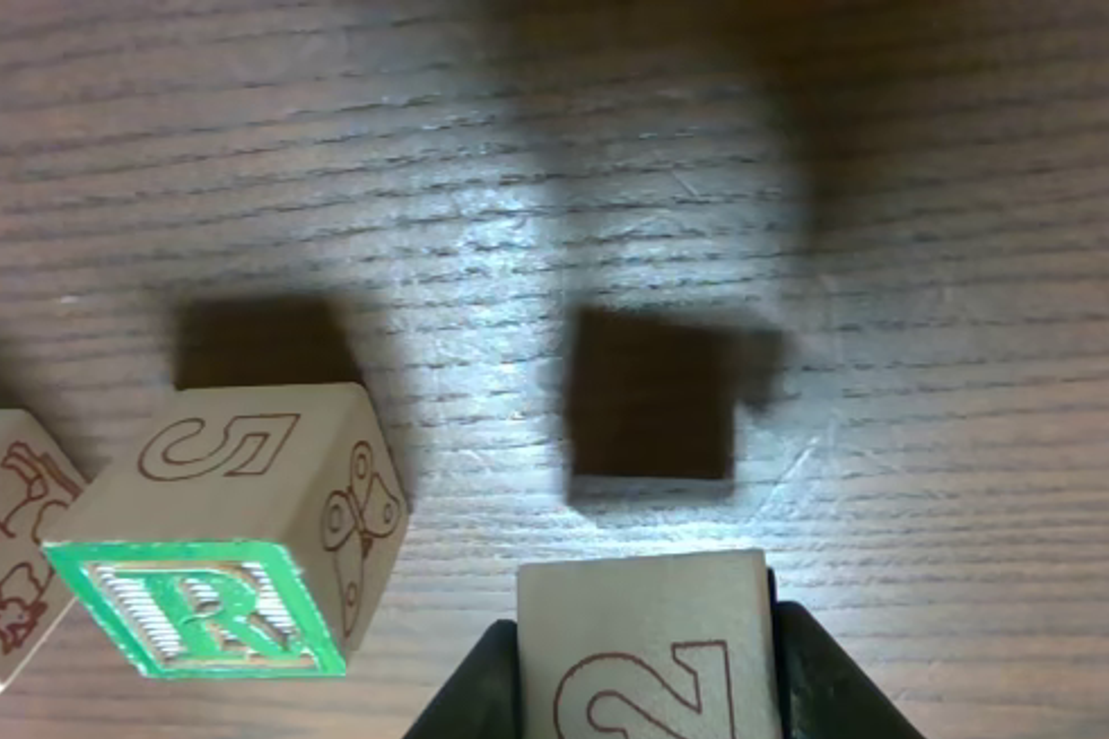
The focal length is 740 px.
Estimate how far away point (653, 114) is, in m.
0.081
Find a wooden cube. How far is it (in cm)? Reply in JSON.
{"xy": [224, 545], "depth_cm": 8.3}
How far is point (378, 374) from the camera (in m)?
0.105
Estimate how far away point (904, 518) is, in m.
0.118
